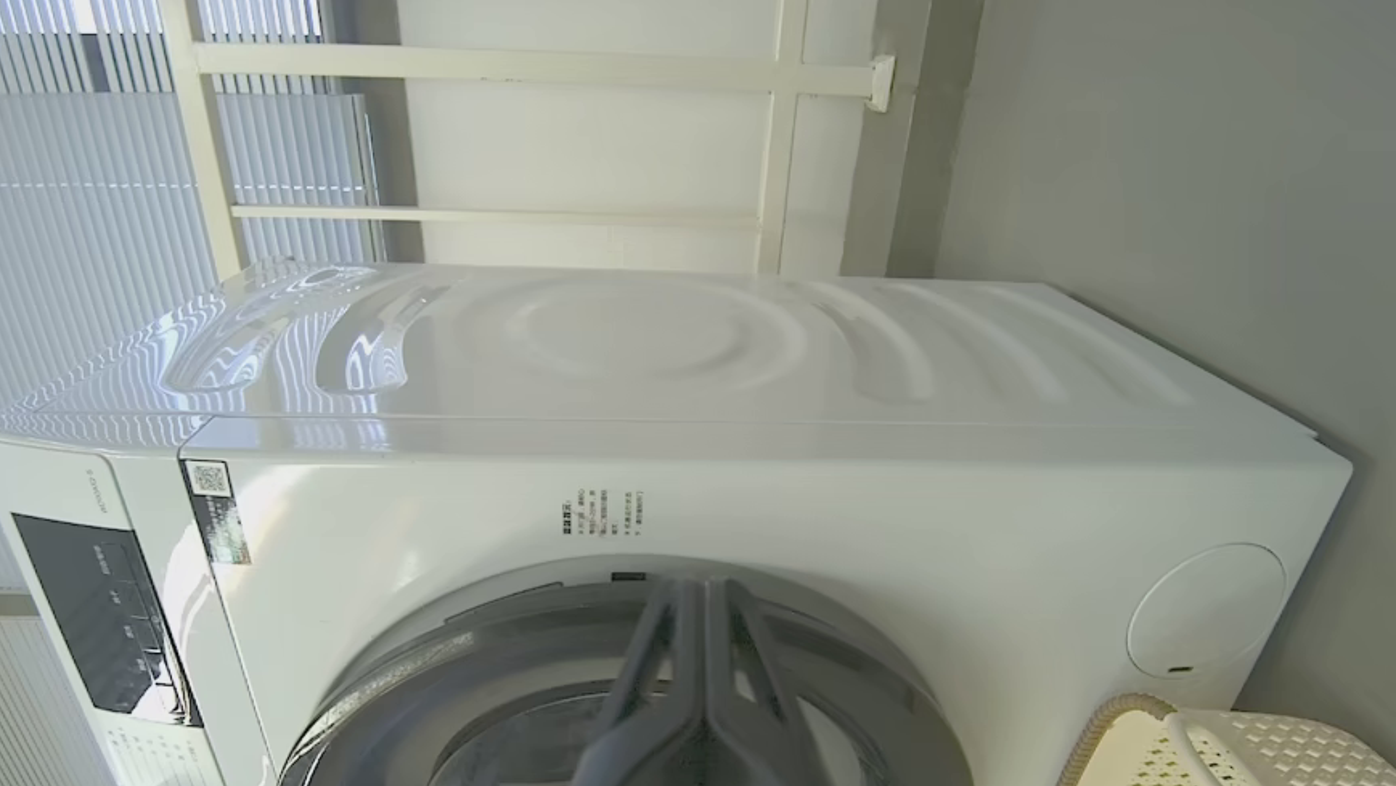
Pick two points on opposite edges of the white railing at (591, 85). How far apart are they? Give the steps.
Actual span ≈ 95.8 cm
Edges: (172, 85), (890, 85)
Span in the image = 890 - 172 = 718 px
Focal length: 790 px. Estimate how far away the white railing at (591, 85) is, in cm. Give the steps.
Distance from the camera = focal length · actual span / span in the image = 790 · 95.8 / 718 = 105.4 cm
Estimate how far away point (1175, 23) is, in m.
0.635
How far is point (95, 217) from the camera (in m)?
1.253
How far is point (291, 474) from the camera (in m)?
0.410
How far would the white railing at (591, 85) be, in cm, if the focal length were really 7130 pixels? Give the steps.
Distance from the camera = focal length · actual span / span in the image = 7130 · 95.8 / 718 = 951.3 cm
